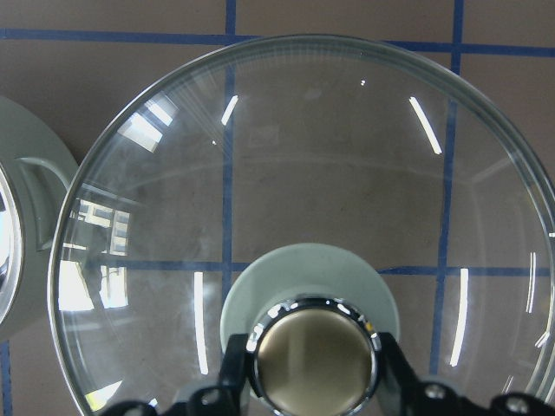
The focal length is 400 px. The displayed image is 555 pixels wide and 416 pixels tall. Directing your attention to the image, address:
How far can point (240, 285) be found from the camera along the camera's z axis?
0.501 feet

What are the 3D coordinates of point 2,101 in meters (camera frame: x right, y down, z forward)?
(-0.246, -0.091, 0.349)

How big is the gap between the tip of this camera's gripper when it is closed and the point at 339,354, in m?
0.033

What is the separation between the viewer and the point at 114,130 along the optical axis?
0.601ft

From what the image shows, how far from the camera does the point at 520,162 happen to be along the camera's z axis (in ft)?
0.604

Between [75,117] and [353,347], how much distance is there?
396mm

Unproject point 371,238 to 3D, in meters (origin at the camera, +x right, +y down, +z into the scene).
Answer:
(0.092, 0.035, 0.414)

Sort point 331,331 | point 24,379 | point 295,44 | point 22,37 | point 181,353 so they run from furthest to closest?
point 24,379
point 22,37
point 181,353
point 295,44
point 331,331

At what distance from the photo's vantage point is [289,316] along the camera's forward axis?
5.18 inches

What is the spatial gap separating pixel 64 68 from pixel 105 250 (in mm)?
295

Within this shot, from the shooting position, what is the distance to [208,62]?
0.594 ft

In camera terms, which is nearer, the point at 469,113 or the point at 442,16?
the point at 469,113

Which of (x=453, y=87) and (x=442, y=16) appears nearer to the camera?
(x=453, y=87)

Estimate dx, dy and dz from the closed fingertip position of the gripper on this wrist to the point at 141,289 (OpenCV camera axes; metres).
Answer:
(-0.090, -0.013, 0.065)

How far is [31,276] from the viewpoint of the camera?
0.311 metres

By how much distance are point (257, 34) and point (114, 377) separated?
0.341 m

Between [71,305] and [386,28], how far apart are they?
0.384 metres

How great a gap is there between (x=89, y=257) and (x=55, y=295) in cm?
2.3

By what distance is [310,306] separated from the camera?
0.133m

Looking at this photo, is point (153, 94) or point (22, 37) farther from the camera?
point (22, 37)

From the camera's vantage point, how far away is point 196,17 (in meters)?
0.409

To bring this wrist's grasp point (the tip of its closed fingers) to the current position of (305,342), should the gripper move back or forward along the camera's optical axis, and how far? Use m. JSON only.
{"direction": "back", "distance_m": 0.029}

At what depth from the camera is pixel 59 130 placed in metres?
0.416

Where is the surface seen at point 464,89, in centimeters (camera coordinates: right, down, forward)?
(8.3, -5.3, 18.2)

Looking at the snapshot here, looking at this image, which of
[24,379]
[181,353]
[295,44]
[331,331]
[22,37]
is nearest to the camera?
[331,331]

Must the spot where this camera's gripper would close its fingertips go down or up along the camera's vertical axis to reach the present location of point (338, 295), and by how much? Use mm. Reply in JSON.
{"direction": "up", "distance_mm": 26}

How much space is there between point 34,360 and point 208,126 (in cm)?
39.4
